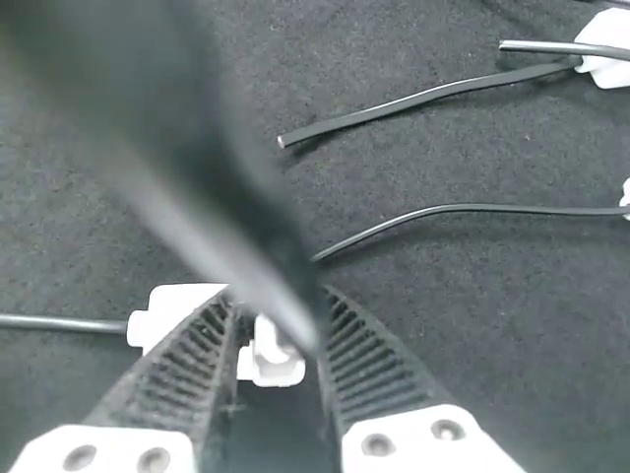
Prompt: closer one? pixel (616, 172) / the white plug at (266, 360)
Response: I'd say the white plug at (266, 360).

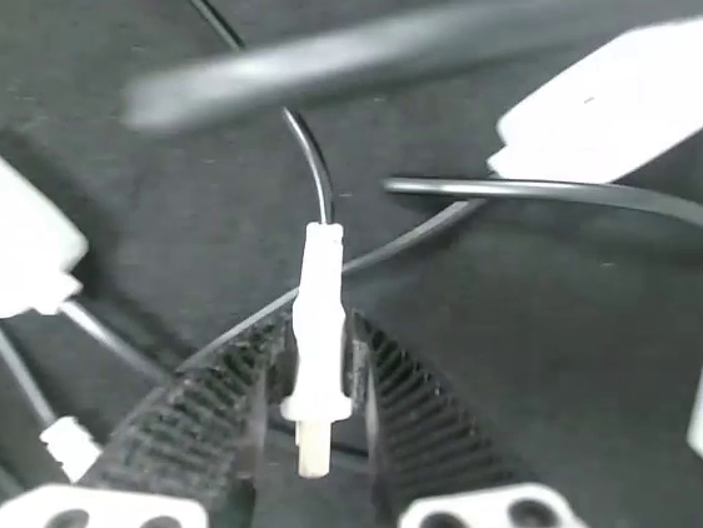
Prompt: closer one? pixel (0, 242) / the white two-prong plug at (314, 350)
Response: I'd say the white two-prong plug at (314, 350).

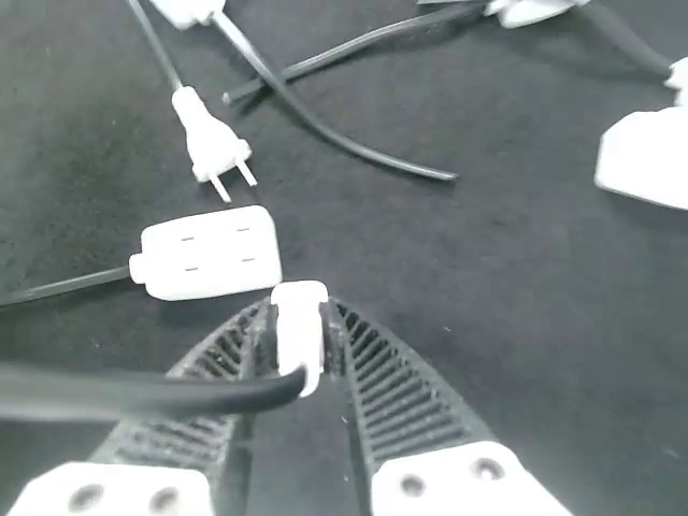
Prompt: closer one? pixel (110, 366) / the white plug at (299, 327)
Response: I'd say the white plug at (299, 327).

